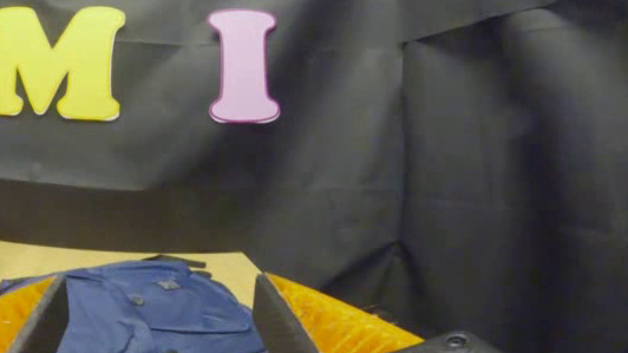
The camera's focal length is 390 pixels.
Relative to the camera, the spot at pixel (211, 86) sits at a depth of 806 mm.
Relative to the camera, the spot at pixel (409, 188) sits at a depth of 900 mm.
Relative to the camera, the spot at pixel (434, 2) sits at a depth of 791 mm.
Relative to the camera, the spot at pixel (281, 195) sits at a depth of 913 mm.
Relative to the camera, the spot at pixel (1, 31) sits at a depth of 627 mm.
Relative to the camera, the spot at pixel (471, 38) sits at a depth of 730 mm.
